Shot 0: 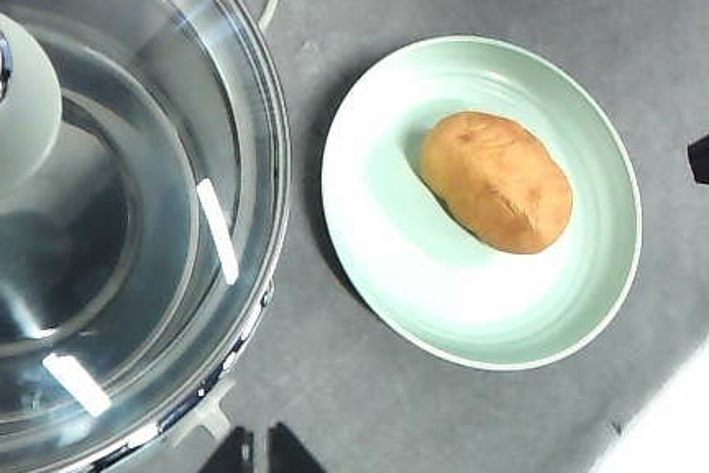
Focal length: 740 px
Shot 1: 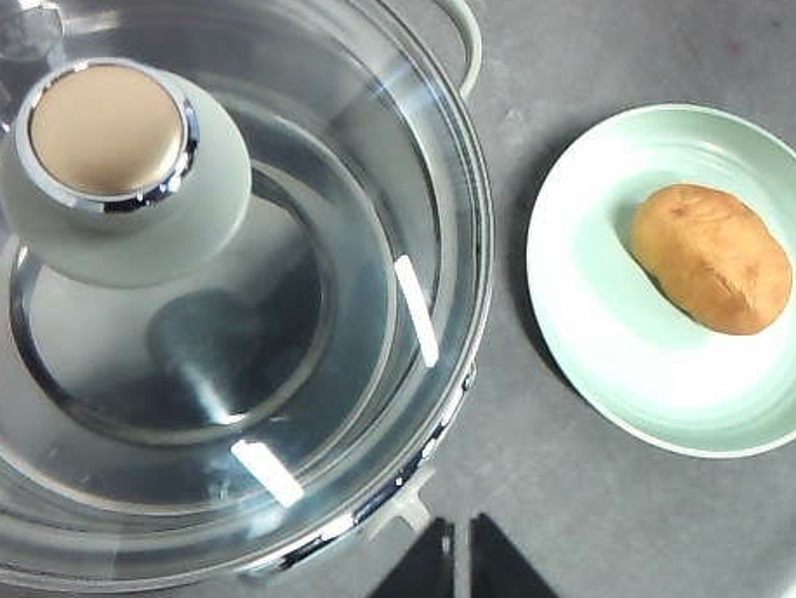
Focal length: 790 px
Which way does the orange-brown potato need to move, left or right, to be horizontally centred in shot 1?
left

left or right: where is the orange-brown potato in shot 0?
right

